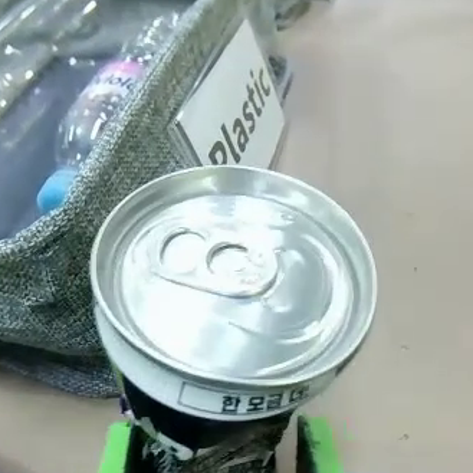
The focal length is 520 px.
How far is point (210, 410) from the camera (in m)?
0.102
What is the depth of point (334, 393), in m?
0.216
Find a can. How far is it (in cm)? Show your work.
Location: (236, 283)
Edges: (95, 241), (325, 386)
Span in pixels = √((325 - 95)² + (386 - 241)²) = 272 px
Actual span ≈ 5.8 cm
Distance from the camera = focal length · actual span / span in pixels = 520 · 5.8 / 272 = 11.1 cm
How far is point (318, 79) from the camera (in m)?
0.347
